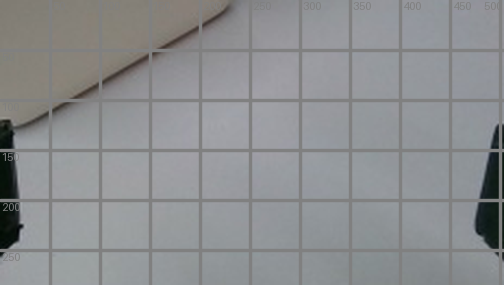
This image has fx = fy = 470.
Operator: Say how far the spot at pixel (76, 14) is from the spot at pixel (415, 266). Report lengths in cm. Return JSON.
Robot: {"answer_cm": 25.7}
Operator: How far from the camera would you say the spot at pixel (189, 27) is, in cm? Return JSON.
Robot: {"answer_cm": 39.0}
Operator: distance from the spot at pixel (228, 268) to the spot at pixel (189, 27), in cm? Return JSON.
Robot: {"answer_cm": 22.6}
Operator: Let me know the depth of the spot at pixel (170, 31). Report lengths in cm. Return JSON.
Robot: {"answer_cm": 37.6}
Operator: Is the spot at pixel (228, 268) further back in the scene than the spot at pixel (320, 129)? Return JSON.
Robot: {"answer": false}
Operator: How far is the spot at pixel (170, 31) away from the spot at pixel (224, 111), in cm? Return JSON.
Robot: {"answer_cm": 10.2}
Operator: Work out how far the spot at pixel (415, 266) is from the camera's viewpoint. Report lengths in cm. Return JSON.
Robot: {"answer_cm": 22.0}
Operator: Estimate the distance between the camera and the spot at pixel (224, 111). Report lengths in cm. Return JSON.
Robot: {"answer_cm": 31.8}
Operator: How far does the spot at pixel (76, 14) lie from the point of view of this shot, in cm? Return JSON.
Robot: {"answer_cm": 31.3}
